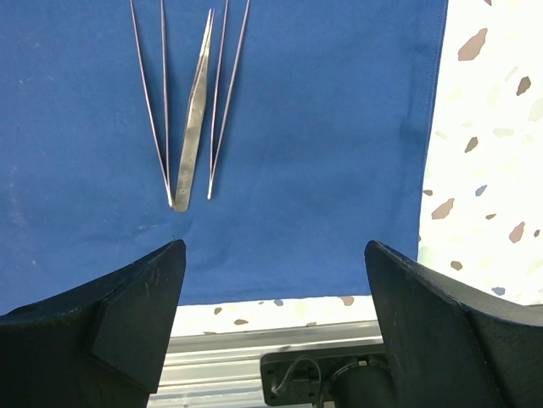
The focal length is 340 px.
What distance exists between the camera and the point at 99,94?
8.12 inches

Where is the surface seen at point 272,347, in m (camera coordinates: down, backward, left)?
(0.135, -0.326, 0.005)

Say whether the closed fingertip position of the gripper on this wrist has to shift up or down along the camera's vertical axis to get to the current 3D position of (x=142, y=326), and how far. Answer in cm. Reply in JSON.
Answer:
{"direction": "down", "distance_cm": 1.8}

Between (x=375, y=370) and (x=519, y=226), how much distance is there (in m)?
0.18

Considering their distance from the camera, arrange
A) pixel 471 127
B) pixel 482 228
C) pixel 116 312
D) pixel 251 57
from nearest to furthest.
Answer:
1. pixel 116 312
2. pixel 251 57
3. pixel 471 127
4. pixel 482 228

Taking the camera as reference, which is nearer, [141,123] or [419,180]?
[141,123]

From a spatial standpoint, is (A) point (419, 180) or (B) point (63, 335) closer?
(B) point (63, 335)

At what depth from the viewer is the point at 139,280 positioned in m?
0.10

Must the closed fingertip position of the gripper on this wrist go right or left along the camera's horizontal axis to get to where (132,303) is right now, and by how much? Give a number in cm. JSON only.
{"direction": "left", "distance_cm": 4.0}

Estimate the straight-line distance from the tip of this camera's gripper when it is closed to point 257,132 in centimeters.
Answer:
10.0

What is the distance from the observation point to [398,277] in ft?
0.36

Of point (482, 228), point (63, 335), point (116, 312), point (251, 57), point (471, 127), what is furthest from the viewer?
point (482, 228)

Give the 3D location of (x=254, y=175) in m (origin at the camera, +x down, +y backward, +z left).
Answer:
(-0.024, -0.234, 0.017)

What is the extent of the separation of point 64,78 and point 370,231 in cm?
23.2

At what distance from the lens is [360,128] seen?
0.734ft

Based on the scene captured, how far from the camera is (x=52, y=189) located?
0.755 ft

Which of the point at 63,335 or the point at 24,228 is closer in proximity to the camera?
the point at 63,335

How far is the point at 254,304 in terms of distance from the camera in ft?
0.99

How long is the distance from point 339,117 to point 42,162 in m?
0.20

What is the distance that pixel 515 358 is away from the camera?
56 mm

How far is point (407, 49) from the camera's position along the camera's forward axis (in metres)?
0.20

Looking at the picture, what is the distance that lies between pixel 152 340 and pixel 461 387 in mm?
90

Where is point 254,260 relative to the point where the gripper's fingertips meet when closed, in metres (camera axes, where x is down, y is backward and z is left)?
(0.023, -0.118, 0.017)

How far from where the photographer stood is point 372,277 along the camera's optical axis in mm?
138

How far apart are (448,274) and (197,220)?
8.77 inches

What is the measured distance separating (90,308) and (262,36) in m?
0.18

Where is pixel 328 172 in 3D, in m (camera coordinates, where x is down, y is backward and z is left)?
(-0.026, -0.236, -0.036)
